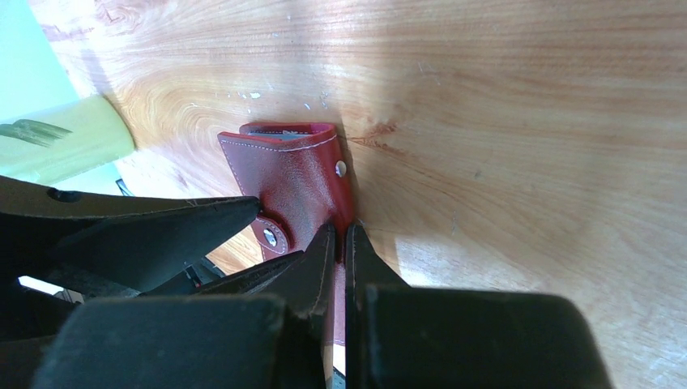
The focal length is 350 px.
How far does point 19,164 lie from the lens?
0.331 metres

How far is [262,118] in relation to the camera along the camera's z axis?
0.170m

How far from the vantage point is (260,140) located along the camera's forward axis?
143 mm

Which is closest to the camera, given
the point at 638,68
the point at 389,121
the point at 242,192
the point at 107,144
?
the point at 638,68

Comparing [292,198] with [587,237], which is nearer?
[587,237]

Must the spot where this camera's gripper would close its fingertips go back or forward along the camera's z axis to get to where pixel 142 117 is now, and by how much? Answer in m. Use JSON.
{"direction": "forward", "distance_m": 0.175}

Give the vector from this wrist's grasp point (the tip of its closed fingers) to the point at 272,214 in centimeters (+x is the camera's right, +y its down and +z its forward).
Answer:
(-2.6, -0.8, 1.8)

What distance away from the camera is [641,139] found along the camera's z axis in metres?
0.069

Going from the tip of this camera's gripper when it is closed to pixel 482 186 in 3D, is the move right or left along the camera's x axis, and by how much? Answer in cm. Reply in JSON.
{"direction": "right", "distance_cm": 4.7}

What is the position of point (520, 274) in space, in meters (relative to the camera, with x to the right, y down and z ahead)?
(0.055, 0.025, 0.105)

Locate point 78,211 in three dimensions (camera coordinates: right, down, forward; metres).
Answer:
(-0.086, 0.006, 0.113)

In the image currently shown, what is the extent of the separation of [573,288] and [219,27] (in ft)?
0.563

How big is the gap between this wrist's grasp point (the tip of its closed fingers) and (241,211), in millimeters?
43

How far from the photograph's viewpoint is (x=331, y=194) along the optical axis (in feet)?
0.449

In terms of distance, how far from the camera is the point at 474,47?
0.275 ft

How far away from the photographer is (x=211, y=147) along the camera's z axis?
0.772 feet

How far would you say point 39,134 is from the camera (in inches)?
13.50

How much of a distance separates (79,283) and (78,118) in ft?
1.036

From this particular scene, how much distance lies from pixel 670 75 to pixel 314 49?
9.6cm

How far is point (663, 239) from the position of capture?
74 mm

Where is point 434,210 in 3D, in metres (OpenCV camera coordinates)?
(0.032, 0.006, 0.118)

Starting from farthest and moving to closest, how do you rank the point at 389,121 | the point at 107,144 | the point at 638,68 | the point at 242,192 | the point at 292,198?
1. the point at 107,144
2. the point at 242,192
3. the point at 292,198
4. the point at 389,121
5. the point at 638,68

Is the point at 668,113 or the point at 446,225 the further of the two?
the point at 446,225

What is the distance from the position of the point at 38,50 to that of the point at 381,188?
626 mm

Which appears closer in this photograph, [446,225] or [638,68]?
[638,68]

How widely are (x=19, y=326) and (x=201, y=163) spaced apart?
0.179 metres

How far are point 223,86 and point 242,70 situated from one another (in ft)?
0.084
